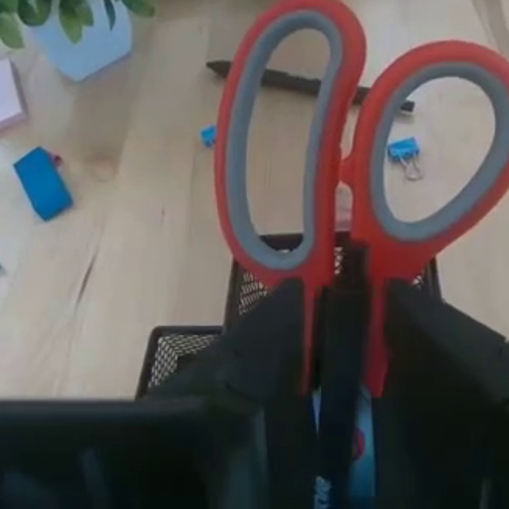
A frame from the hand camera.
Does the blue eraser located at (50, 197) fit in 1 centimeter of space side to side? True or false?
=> false
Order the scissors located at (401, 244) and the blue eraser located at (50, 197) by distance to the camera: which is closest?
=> the scissors
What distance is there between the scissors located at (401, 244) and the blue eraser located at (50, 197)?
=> around 24.7 centimeters
